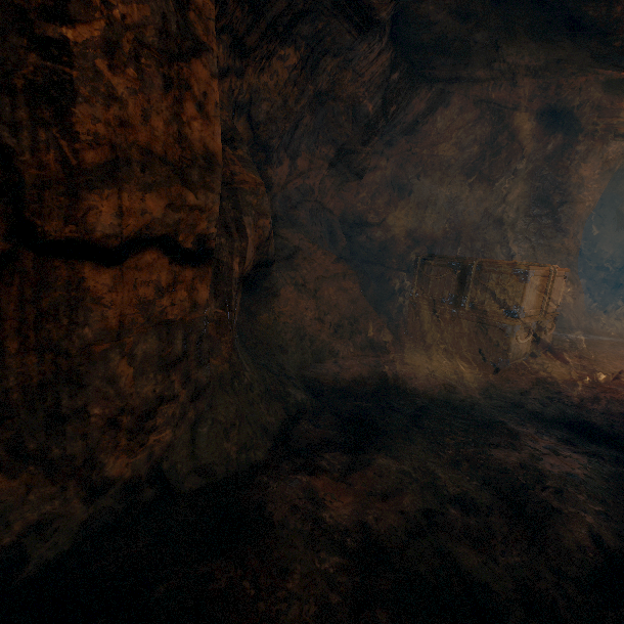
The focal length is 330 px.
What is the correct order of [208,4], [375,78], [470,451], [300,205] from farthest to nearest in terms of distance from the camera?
[300,205], [375,78], [470,451], [208,4]

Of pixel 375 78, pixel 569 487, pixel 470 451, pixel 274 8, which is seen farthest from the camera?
pixel 375 78

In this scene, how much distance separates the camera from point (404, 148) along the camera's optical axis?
8.04 m

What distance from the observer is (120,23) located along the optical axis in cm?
147

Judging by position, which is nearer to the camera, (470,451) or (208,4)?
(208,4)

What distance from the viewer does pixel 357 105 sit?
596cm

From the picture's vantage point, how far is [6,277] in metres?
1.41

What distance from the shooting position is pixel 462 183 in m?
9.20

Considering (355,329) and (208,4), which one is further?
(355,329)

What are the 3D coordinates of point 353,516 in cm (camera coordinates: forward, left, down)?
(217, -27, 135)

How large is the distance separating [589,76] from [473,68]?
6.69 feet

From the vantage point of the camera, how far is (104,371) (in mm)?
1725

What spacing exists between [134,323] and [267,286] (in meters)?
3.04

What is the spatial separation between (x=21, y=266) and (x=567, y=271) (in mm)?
7867

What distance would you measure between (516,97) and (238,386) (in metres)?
8.30

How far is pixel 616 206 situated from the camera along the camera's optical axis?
15.8 metres

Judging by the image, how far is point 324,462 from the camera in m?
2.64

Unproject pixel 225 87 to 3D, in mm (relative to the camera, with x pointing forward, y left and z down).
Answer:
(3579, 950, -2459)

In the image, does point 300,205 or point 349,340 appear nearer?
point 349,340

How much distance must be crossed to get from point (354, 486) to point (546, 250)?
983 centimetres

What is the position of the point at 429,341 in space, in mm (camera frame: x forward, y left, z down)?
(6547, -2329, 584)

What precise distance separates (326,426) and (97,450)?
6.57ft

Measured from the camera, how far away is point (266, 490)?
2.28m
